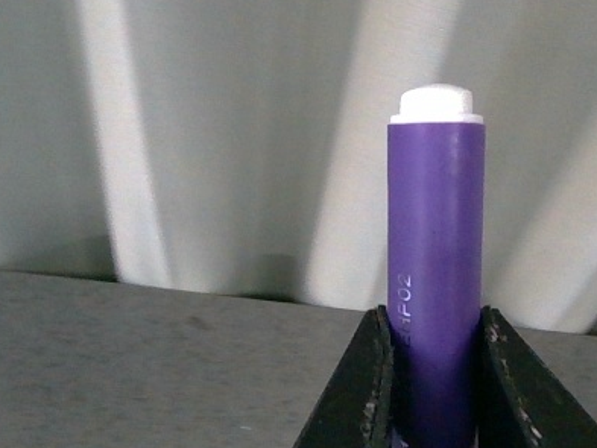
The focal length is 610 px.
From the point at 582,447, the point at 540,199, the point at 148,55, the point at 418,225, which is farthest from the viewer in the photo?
the point at 540,199

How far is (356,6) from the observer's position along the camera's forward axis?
0.31 metres

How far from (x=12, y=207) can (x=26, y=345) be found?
0.09 metres

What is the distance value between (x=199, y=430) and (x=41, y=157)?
0.667ft

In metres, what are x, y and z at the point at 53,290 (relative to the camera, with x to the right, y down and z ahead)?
(-0.171, 0.047, 0.450)

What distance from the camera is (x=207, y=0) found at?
0.30 m

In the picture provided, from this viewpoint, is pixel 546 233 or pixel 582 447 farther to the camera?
pixel 546 233

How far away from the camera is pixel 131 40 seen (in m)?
0.30

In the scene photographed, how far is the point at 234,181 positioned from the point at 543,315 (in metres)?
0.26

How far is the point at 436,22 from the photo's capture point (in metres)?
0.28

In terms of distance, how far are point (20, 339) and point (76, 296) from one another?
0.04 meters

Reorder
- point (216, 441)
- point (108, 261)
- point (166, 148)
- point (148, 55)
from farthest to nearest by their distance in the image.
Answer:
point (108, 261) → point (216, 441) → point (166, 148) → point (148, 55)

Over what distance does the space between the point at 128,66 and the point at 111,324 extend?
198mm

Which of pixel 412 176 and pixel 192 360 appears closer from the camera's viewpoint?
pixel 412 176

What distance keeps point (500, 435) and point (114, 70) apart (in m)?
0.29

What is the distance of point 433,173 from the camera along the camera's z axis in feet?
0.29

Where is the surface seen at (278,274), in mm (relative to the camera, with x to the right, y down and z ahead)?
(-14, 39, 479)

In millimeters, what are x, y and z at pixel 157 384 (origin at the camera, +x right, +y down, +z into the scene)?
(-89, 103, 405)

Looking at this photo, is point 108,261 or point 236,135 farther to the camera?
point 108,261

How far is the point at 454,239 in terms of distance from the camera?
8.7 centimetres

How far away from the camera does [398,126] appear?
0.297 ft

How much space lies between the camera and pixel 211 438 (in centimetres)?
38.3

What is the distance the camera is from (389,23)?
0.974 feet
